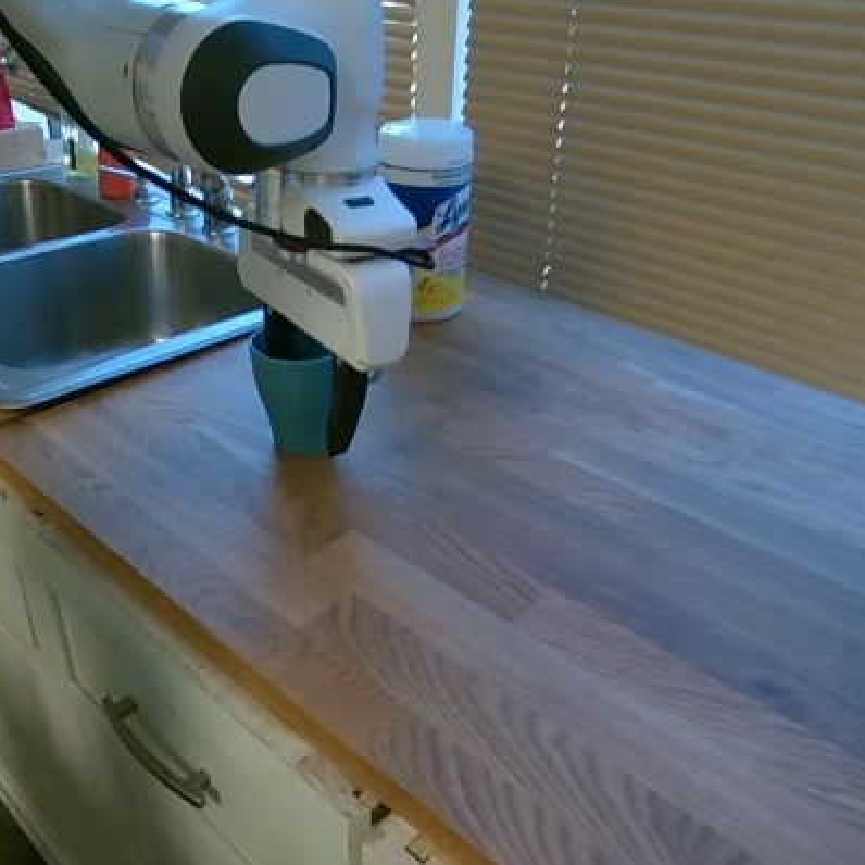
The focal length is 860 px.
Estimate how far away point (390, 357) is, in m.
0.587
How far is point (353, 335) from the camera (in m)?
0.584
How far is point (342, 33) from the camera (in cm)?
52.3
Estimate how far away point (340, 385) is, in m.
0.633
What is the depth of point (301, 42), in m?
0.491
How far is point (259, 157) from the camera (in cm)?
50.1
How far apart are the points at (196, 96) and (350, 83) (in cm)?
11.6
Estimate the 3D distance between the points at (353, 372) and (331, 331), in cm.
3.6
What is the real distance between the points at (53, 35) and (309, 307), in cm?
23.6
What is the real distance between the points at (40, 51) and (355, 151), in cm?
20.2
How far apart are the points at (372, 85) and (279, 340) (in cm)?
22.1
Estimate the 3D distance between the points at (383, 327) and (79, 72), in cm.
24.5
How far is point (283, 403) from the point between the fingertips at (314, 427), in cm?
4.1
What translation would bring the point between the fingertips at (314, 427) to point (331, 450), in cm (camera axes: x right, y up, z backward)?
1.6, -1.9, 4.1
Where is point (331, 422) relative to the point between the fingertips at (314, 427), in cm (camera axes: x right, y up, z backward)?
1.6, 0.2, 5.3
